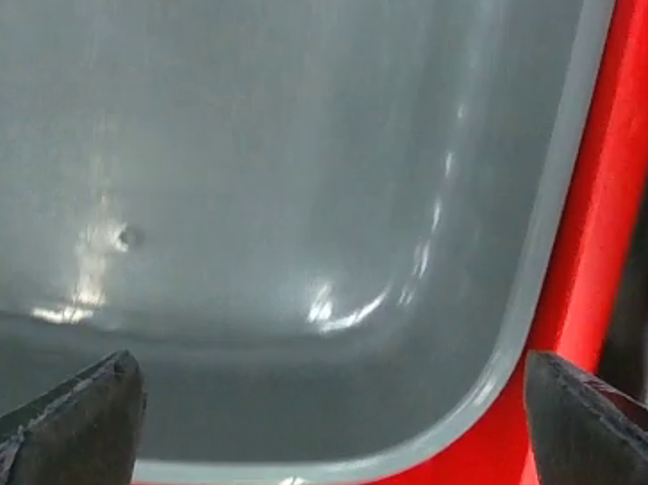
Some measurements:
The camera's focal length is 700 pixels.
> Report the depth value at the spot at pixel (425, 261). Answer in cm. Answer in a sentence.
Relative to the camera, the spot at pixel (425, 261) sits at a depth of 25.2 cm.
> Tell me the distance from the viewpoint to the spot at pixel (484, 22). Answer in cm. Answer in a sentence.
The camera is separated from the spot at pixel (484, 22) by 24.0 cm.
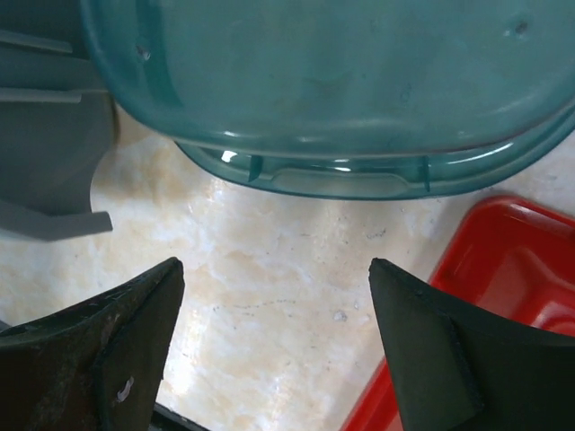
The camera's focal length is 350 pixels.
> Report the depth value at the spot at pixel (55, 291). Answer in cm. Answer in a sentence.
Relative to the camera, the spot at pixel (55, 291) sits at a depth of 32.2 cm.
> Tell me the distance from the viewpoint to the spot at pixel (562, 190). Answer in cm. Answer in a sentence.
The camera is separated from the spot at pixel (562, 190) by 17.8 cm.
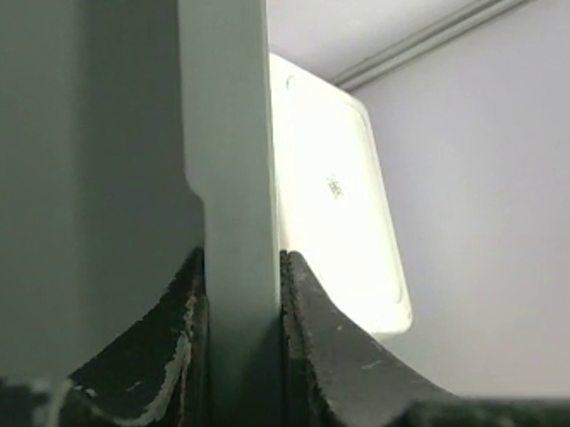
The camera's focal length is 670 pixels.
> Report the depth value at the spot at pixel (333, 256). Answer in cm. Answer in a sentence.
Relative to the camera, the spot at pixel (333, 256) sits at a depth of 85.4 cm.
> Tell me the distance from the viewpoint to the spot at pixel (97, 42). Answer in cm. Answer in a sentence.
The camera is separated from the spot at pixel (97, 42) by 16.5 cm.
